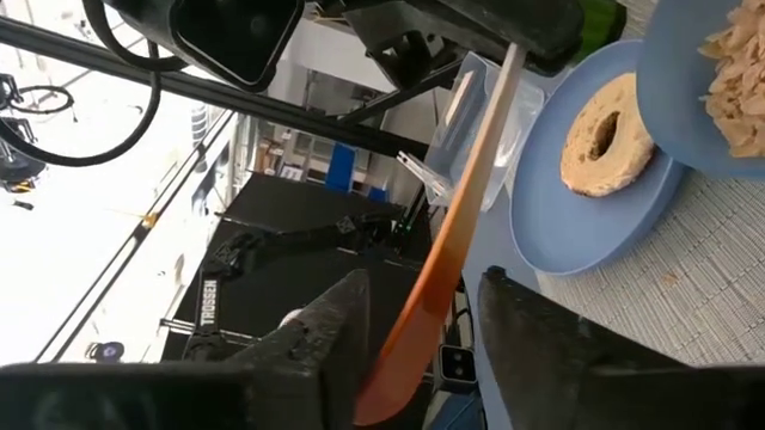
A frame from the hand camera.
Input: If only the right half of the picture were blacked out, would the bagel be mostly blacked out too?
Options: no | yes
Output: yes
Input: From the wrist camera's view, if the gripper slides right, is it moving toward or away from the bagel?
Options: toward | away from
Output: toward
